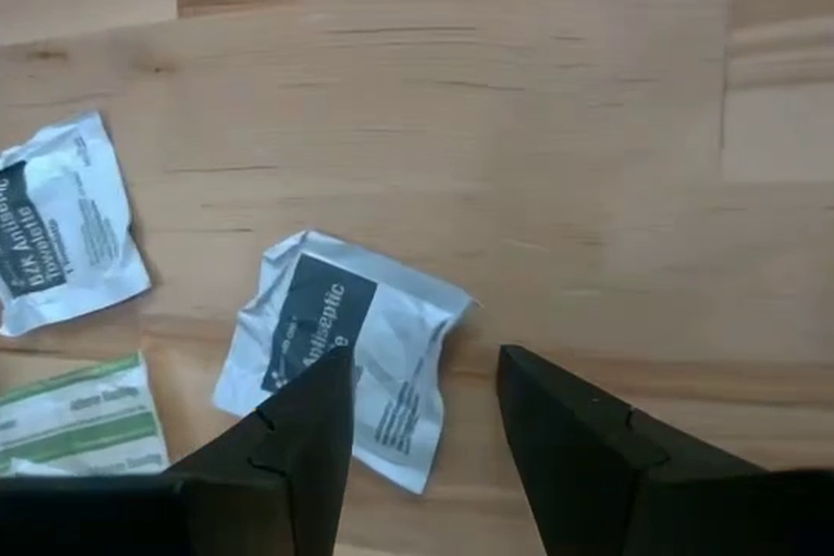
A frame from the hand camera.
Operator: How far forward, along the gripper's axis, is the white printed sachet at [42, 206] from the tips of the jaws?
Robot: 33 millimeters
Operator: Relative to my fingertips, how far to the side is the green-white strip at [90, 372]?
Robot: 92 millimeters left
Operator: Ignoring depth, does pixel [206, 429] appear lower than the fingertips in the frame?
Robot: yes
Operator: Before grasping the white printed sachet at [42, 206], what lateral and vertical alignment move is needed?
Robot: 101 millimeters left, then 27 millimeters up
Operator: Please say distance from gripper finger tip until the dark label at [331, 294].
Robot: 28 millimeters
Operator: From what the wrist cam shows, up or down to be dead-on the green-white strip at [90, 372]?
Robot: down
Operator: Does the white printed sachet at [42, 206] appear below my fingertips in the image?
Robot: no
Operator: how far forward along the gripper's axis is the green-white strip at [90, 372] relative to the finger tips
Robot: 23 millimeters
